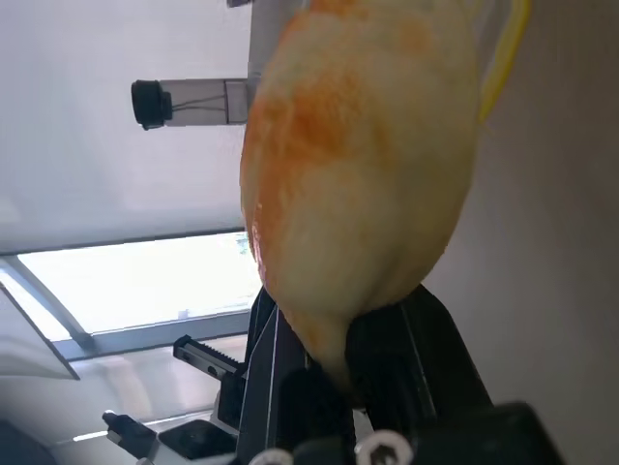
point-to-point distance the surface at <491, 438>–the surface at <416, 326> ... 0.019 metres.
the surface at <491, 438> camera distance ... 0.046 metres.
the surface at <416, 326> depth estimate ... 0.062 metres.
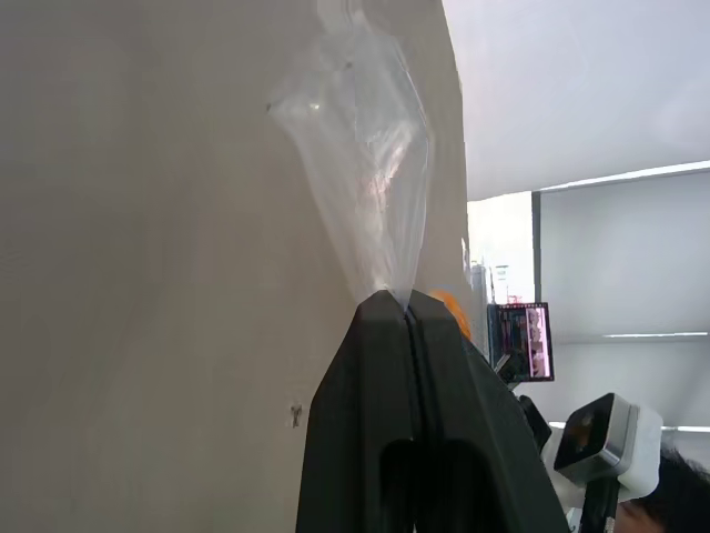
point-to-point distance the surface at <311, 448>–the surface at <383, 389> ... 0.013 metres.
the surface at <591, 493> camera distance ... 0.230 metres.
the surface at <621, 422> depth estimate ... 0.238 metres.
